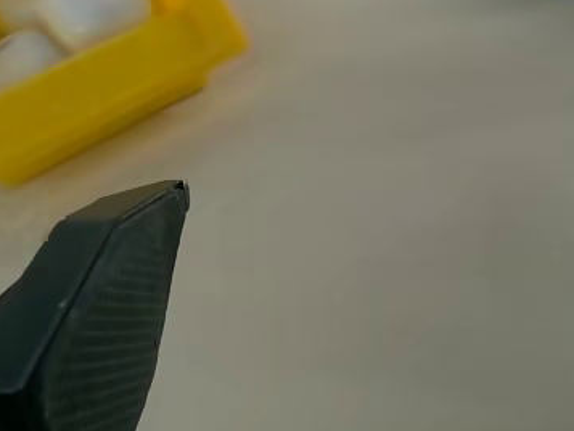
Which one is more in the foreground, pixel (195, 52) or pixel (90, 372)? pixel (90, 372)
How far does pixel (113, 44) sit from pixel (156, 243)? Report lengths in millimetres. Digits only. 173
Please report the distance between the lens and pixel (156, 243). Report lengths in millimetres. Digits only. 86
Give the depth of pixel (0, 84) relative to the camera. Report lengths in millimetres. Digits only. 265
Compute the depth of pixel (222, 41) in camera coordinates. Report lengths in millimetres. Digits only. 251
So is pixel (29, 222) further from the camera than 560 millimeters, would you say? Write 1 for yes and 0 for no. 0
